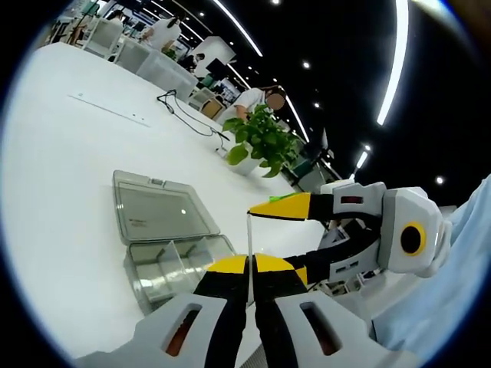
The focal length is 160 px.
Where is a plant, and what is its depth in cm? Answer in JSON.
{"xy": [273, 145], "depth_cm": 63.4}
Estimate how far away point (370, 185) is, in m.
0.119
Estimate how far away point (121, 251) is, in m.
0.136
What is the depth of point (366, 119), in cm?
295.2
